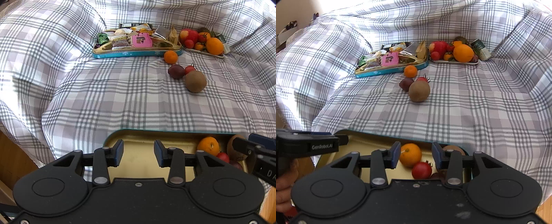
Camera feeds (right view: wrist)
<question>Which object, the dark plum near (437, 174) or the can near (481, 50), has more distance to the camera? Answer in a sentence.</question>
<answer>That would be the can.</answer>
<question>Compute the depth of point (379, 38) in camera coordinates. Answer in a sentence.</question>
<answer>Point (379, 38) sits about 545 mm away.</answer>
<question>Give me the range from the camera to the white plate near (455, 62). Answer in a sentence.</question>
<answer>I'd say 425 mm.</answer>
